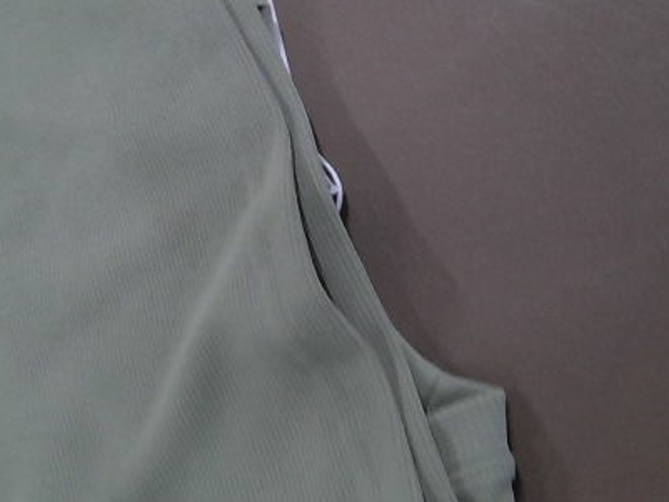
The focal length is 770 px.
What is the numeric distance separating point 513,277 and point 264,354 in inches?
3.40

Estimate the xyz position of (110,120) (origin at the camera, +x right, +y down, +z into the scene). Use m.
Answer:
(-0.087, -0.051, 0.300)

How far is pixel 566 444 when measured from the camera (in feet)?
0.737

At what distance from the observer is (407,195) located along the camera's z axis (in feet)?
0.835

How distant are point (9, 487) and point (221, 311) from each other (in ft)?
0.371

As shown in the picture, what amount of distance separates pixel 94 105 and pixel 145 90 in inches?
0.96

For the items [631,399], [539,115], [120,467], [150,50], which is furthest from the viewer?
[150,50]

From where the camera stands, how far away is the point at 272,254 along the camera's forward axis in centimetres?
26.6

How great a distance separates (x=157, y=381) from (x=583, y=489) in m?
0.147

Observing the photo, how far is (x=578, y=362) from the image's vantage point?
227 millimetres

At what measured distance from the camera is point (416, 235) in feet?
0.824

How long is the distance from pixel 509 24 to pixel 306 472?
15.9 cm

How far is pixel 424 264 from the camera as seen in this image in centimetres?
24.9

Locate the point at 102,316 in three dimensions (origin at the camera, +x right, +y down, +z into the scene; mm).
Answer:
(-88, 25, 288)

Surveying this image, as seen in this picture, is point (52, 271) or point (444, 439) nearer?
point (444, 439)

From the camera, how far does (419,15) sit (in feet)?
0.864

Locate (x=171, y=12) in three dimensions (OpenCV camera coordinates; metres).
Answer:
(-0.062, -0.091, 0.297)

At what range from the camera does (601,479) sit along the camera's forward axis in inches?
8.64

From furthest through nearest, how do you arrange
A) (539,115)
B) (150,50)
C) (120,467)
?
(150,50) → (120,467) → (539,115)

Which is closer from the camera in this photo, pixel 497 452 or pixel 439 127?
pixel 497 452

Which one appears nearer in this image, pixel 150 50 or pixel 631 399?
pixel 631 399

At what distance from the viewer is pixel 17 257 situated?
30.6 centimetres

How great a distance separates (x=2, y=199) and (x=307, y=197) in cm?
13.7
